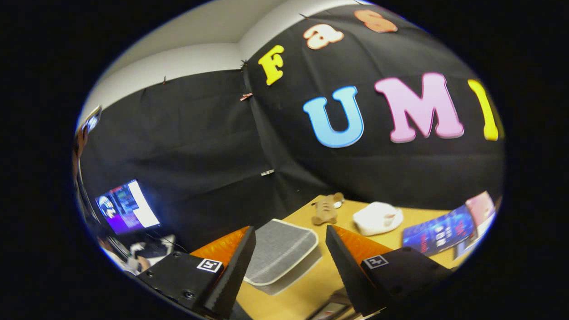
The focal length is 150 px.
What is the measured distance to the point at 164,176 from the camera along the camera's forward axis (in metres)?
0.828

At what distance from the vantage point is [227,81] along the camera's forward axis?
122.2cm

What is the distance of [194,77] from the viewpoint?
1.033m

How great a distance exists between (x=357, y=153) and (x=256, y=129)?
90.6 cm

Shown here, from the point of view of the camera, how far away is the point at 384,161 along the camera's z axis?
0.603 m

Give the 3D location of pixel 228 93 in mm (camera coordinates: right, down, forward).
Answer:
(-537, -727, 1215)

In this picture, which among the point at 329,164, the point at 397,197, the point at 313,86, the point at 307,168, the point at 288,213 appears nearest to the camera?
the point at 397,197

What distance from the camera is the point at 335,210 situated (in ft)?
2.108

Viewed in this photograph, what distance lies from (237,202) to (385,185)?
102.1 cm

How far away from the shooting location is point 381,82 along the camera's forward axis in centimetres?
46.5

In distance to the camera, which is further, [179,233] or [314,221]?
[179,233]

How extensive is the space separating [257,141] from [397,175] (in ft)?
3.578

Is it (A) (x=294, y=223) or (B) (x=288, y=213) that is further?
(B) (x=288, y=213)

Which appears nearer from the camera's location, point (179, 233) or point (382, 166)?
point (382, 166)

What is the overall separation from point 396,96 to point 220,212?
4.418 feet

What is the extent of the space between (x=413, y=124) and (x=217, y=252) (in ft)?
2.380

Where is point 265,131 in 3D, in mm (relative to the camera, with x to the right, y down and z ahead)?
(-164, -280, 1254)

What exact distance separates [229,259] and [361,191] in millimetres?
845

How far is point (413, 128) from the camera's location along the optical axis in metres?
0.438

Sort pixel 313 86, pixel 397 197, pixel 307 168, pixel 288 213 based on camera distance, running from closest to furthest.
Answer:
pixel 397 197 < pixel 313 86 < pixel 307 168 < pixel 288 213

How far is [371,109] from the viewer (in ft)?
1.851

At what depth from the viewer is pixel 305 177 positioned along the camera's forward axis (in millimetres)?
1098

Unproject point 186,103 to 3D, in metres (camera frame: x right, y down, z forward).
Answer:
(-0.845, -0.567, 0.990)
